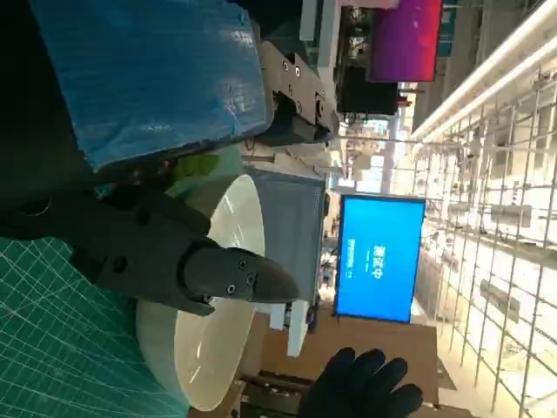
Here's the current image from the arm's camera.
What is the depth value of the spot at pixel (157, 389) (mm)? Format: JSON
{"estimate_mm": 325}
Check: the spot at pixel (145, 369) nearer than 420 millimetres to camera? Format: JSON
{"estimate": true}
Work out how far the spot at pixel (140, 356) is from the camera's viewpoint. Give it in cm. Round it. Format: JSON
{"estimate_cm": 29}
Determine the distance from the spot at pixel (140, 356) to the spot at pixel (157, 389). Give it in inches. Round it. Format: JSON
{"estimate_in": 2}
